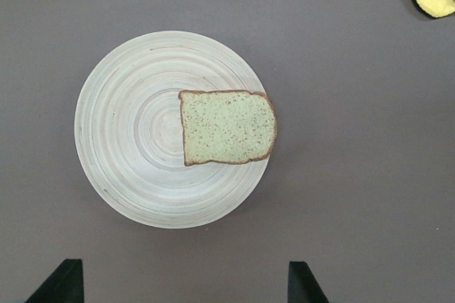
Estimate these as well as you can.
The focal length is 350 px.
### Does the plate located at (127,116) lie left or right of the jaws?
left

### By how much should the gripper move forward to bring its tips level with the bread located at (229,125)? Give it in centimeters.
35.1 centimeters

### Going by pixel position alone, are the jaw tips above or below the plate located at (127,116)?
below

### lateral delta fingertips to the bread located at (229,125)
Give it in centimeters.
right 3.9 centimeters

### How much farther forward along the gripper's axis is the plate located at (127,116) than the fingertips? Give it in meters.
0.382 meters

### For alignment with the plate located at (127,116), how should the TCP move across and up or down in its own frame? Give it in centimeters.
left 11.6 centimeters, up 5.9 centimeters

